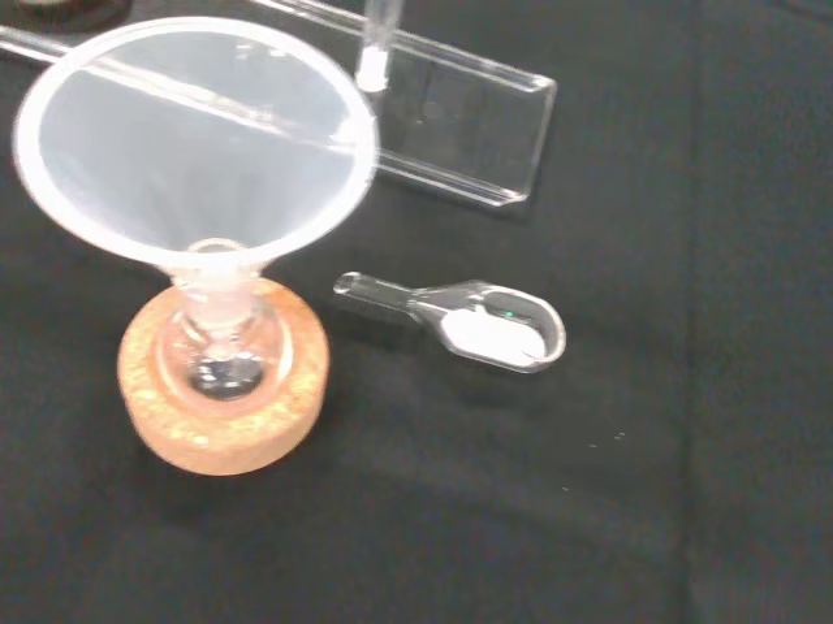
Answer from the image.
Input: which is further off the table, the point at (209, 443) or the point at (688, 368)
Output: point at (209, 443)
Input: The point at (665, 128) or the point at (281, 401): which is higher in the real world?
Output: point at (281, 401)
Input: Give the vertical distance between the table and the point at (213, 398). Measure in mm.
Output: 29
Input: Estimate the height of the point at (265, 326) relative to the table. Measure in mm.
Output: 42
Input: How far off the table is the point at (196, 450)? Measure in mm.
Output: 24
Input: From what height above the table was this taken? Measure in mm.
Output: 314
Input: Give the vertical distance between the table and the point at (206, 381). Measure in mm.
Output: 32
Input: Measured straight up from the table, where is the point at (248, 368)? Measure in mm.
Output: 34
